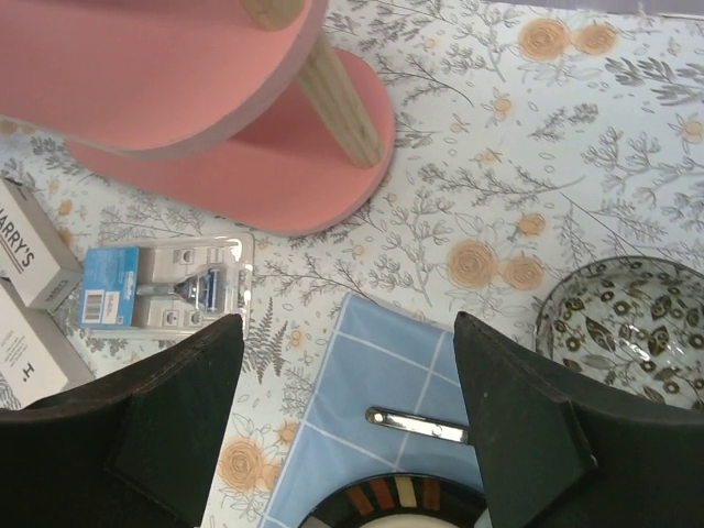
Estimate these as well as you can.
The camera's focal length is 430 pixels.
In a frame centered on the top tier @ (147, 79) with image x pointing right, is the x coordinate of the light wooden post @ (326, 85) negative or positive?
Positive.
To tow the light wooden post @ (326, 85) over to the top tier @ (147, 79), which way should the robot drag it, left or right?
Left.
